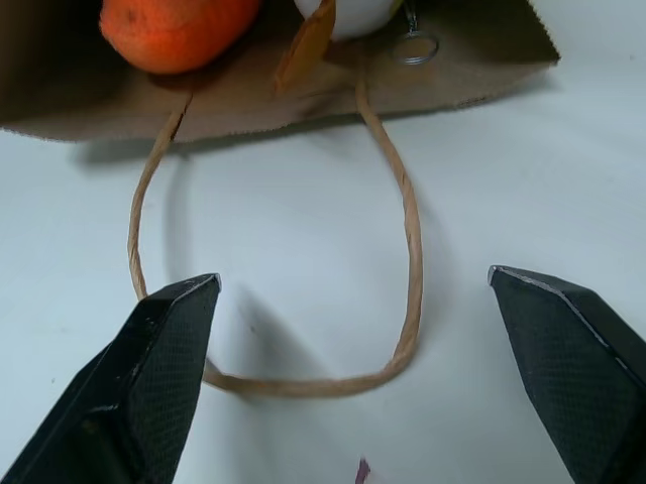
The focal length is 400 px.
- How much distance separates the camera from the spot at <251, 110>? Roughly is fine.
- 15 centimetres.
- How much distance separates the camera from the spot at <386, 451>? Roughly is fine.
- 9 centimetres.
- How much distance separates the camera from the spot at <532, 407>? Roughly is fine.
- 9 centimetres.
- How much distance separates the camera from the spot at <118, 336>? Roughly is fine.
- 7 centimetres.
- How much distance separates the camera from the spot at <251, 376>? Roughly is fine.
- 11 centimetres.
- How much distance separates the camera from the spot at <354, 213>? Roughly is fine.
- 13 centimetres.
